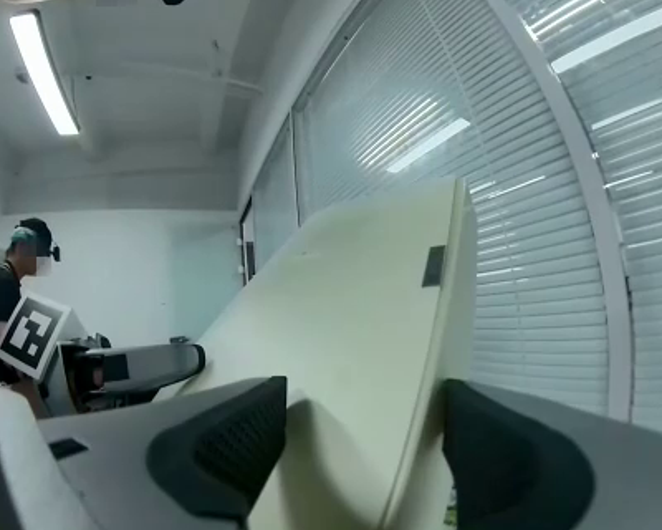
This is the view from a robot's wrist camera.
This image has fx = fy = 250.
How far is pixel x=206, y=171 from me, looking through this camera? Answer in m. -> 3.09 meters.
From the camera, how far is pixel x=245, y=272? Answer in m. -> 3.04 meters.
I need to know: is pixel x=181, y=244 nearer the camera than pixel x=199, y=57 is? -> Nope.
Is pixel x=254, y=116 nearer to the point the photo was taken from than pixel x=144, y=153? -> Yep.
